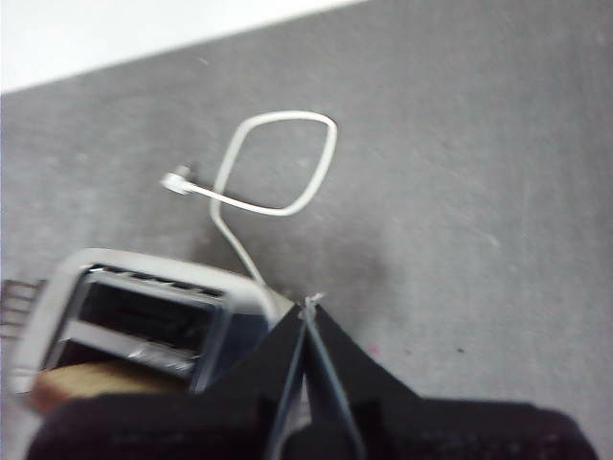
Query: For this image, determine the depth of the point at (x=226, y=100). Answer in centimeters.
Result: 67.8
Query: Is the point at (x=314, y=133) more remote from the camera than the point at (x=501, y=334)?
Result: yes
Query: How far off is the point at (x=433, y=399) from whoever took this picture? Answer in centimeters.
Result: 5.8
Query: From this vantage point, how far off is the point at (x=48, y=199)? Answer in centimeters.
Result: 73.2
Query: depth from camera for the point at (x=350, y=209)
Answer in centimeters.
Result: 54.4
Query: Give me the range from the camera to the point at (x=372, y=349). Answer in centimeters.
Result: 47.6
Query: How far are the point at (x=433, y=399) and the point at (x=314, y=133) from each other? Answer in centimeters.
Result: 56.5
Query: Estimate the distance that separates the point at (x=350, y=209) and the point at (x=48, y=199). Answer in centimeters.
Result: 52.9
